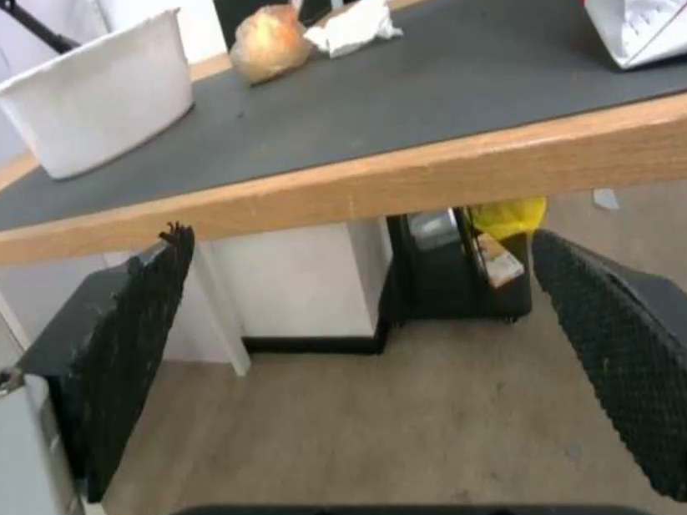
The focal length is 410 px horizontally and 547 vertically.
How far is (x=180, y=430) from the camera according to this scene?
1.336 m

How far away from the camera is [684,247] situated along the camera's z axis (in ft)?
3.900

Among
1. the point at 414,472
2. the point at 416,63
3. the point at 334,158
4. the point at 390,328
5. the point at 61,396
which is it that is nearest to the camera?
the point at 61,396

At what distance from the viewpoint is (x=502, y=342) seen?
117.0 centimetres

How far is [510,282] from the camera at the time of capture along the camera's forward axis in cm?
121.2

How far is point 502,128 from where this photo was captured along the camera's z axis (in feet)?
0.685

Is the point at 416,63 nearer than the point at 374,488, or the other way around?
the point at 416,63

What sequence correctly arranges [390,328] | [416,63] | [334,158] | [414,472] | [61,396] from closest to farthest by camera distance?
1. [61,396]
2. [334,158]
3. [416,63]
4. [414,472]
5. [390,328]

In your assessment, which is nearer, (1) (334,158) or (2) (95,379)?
(2) (95,379)

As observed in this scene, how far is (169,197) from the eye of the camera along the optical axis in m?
0.310

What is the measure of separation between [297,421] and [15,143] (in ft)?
3.245

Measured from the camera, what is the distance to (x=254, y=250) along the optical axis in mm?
1317

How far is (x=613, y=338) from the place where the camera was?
0.303 ft

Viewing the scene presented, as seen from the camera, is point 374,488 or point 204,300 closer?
point 374,488

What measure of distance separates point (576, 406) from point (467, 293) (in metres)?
0.365

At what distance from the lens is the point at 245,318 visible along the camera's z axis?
1469mm

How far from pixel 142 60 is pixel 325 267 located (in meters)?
0.855

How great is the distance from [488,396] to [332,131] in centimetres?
93.7

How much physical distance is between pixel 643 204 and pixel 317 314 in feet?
3.583

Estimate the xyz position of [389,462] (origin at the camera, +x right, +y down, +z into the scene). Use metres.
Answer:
(0.115, 0.387, 1.043)

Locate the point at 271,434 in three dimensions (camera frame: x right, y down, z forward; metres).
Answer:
(-0.213, 0.392, 1.215)

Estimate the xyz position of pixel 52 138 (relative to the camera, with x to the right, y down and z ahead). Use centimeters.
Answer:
(-31.9, -9.7, 43.2)

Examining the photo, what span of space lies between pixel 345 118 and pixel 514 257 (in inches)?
41.70
